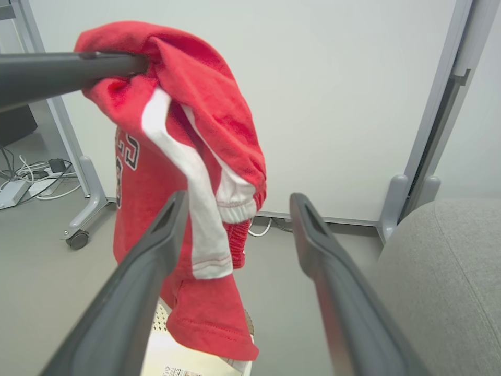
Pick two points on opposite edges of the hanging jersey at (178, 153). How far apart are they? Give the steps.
True size ≈ 19.4 cm
Edge pixels: (154, 24), (218, 355)
Size in the image = √((218 − 154)² + (355 − 24)²) = 337 px
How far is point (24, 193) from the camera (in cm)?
110.2
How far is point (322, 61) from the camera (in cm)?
55.2
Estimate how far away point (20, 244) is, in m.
0.844
